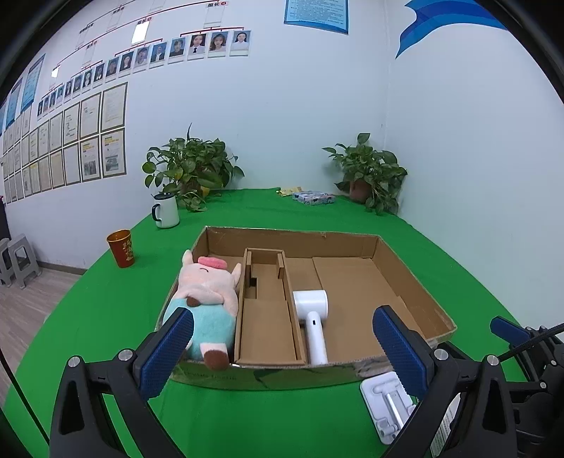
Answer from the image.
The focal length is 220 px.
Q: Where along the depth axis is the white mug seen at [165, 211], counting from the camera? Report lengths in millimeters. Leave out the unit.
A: 657
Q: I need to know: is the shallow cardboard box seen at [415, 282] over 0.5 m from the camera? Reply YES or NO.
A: NO.
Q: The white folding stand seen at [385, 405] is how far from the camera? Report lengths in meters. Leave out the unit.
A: 0.20
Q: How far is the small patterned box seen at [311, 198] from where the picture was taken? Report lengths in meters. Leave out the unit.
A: 1.00
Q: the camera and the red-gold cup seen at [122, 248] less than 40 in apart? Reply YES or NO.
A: YES.
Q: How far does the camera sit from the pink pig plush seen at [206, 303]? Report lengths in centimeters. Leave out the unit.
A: 25
